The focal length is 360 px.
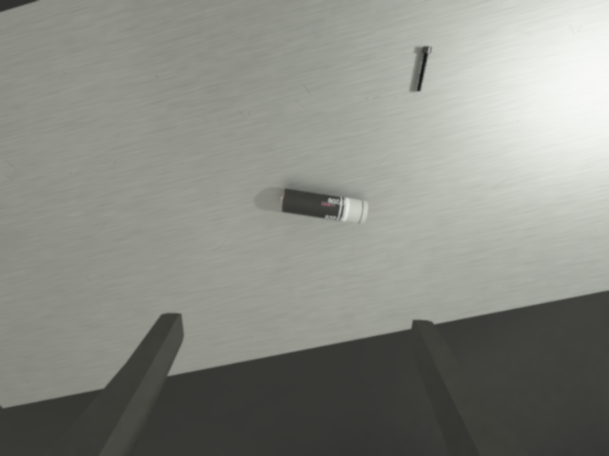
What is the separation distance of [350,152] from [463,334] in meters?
0.16

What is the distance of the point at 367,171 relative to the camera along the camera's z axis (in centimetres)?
21.2

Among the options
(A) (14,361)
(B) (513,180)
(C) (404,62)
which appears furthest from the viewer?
(A) (14,361)

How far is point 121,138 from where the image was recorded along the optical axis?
0.670 ft

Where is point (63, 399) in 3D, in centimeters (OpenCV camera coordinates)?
(-19.2, 13.7, 28.4)

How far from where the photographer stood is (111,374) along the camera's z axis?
0.27 metres

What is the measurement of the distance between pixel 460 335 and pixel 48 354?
30.4 cm

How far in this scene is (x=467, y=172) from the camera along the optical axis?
8.38 inches

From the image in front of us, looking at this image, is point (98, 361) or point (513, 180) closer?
point (513, 180)

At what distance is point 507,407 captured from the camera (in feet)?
0.95

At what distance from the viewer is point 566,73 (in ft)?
0.63

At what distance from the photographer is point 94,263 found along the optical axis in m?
0.23

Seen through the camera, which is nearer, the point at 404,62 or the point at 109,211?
the point at 404,62

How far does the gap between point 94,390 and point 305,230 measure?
215mm

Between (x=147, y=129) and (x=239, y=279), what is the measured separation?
0.11 m

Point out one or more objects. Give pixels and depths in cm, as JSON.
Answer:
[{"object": "bolt", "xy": [425, 52], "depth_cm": 18.5}, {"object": "battery", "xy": [324, 206], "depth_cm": 20.6}]

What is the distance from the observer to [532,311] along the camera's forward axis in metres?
0.25

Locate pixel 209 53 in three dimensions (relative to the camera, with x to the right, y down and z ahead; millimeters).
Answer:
(-50, -92, 188)
